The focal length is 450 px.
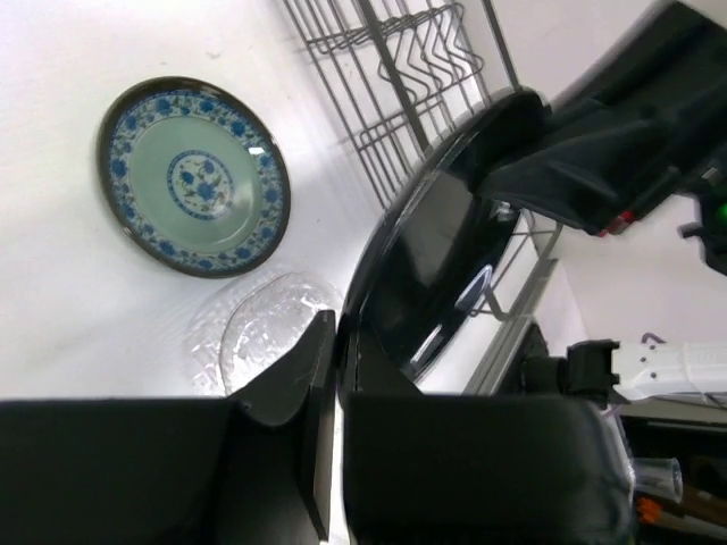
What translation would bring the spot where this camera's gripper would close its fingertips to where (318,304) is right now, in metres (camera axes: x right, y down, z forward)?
(-0.035, 0.009, 0.262)

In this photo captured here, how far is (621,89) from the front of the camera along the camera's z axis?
20.4 cm

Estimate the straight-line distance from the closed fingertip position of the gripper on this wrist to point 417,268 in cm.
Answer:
4.9

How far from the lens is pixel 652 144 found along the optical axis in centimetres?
20.6

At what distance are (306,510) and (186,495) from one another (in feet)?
0.147

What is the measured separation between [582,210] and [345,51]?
359mm

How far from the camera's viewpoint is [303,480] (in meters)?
0.065

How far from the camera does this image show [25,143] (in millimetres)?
263

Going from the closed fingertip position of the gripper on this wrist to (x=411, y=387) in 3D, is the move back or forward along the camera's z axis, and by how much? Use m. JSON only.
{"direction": "back", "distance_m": 0.061}

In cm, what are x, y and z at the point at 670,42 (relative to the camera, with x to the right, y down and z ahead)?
(13.7, -10.4, 19.7)

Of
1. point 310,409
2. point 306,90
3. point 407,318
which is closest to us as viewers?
point 310,409

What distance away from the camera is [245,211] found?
1.199ft

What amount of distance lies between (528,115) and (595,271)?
2.434 ft

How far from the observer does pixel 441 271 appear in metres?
0.204

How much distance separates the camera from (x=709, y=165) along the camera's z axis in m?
0.218

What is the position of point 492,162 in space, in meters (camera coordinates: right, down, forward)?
(0.057, -0.051, 0.198)

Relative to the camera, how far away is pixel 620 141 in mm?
205

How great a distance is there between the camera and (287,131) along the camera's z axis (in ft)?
1.358

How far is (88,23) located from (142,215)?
5.26 inches

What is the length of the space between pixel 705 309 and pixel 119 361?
2.912ft

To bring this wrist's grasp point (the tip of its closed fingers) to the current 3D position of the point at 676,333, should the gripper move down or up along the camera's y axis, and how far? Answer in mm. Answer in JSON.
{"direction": "down", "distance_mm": 87}

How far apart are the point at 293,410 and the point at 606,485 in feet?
0.164

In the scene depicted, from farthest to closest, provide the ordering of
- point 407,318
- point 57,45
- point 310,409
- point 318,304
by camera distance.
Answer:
point 318,304, point 57,45, point 407,318, point 310,409

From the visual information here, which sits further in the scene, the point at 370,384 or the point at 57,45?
the point at 57,45

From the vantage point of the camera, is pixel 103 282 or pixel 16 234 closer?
pixel 16 234

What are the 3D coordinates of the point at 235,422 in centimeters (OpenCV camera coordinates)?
(-1.2, 1.3, 4.0)
